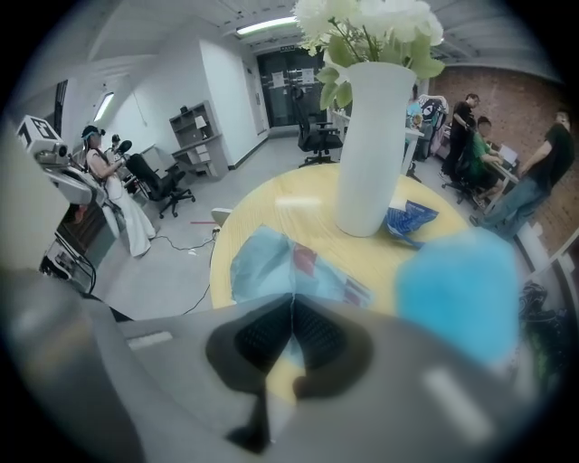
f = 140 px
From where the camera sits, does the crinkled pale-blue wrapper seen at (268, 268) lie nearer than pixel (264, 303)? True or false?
false
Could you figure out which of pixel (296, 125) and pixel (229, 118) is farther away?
pixel (296, 125)
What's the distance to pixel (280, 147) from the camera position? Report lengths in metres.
2.99 m
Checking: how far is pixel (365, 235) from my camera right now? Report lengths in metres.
0.22 m
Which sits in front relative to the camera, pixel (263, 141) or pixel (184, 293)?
pixel (184, 293)
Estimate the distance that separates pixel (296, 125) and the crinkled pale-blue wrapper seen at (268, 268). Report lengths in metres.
4.90 m
